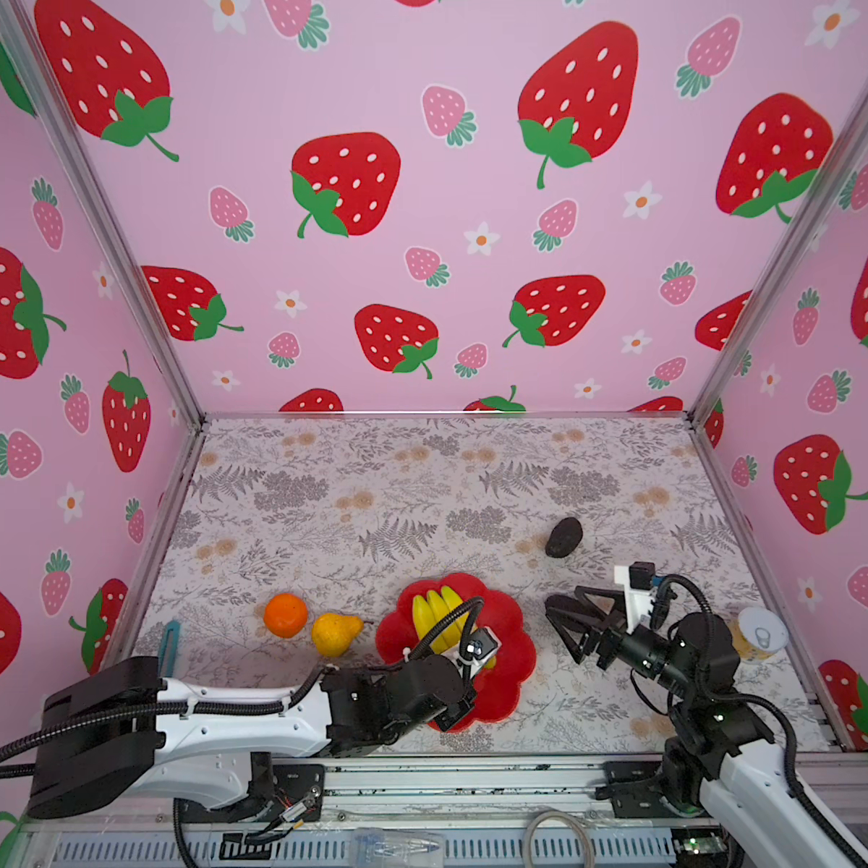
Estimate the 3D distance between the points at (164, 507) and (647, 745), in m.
1.01
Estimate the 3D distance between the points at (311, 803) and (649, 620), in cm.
53.1
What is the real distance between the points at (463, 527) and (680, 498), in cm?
45.9
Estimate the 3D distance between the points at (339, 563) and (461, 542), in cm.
23.7
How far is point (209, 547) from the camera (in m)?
1.02
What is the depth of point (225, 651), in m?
0.89
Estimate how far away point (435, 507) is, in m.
1.08
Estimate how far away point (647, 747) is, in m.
0.80
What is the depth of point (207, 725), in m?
0.47
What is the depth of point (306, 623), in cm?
91.1
